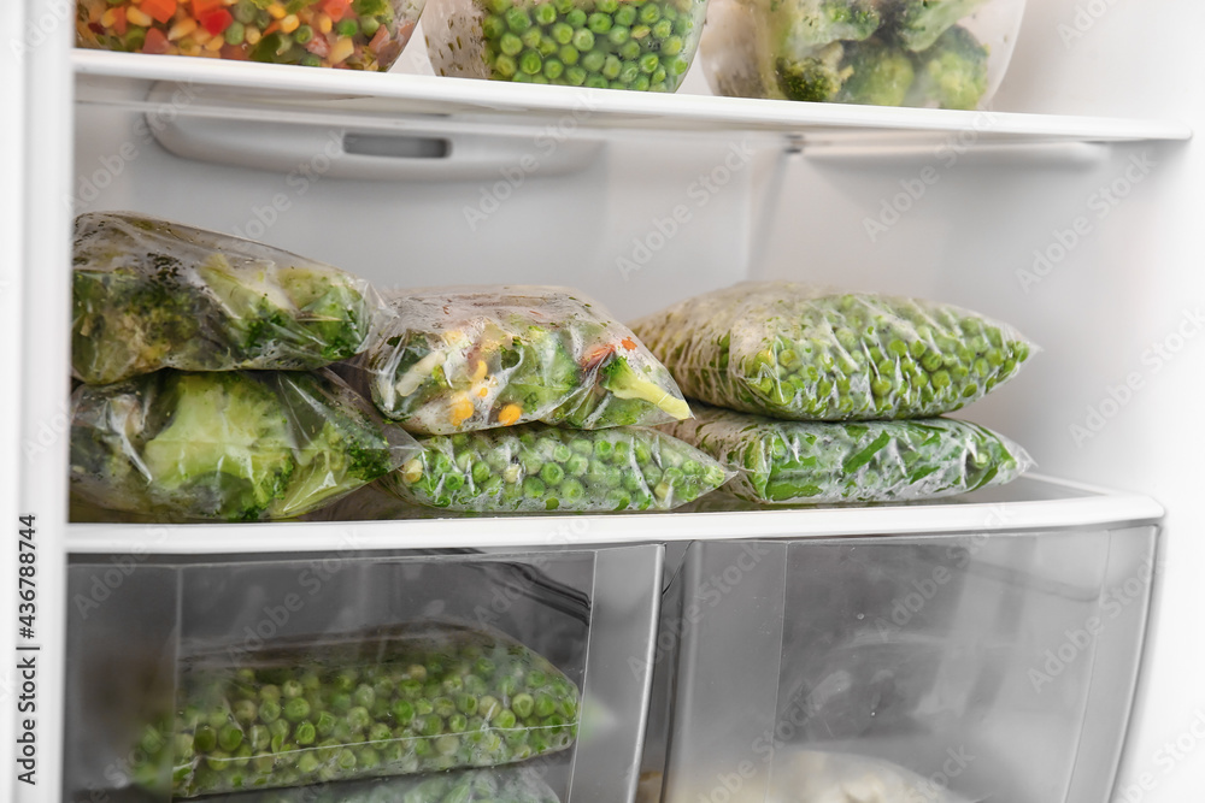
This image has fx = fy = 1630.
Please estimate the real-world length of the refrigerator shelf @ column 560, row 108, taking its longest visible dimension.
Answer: My estimate is 50.0 cm.
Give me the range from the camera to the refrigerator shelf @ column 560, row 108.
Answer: I'd estimate 70.1 cm.
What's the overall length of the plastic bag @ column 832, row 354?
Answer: It measures roughly 19.0 cm.
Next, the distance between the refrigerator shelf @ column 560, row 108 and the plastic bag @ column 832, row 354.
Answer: Around 19.2 cm, point to point.
